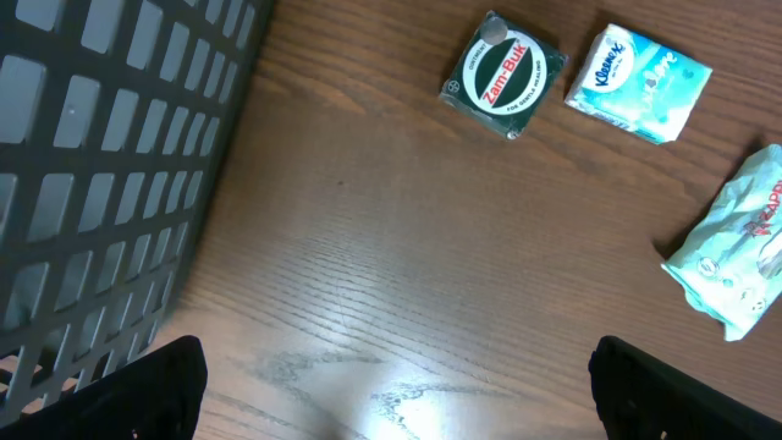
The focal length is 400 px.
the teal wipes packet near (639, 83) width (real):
7 cm
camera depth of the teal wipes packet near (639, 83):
26 cm
